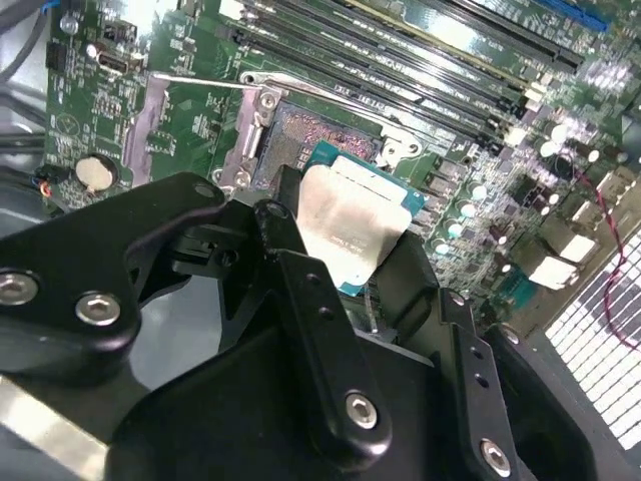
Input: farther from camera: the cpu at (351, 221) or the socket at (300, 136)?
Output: the socket
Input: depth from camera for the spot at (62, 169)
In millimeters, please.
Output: roughly 223 mm
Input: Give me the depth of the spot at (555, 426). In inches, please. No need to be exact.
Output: roughly 4 in
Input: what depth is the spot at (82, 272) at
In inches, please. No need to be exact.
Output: roughly 3 in
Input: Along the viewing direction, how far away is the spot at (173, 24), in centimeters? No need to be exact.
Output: roughly 19 cm
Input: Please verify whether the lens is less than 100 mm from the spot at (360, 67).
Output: no
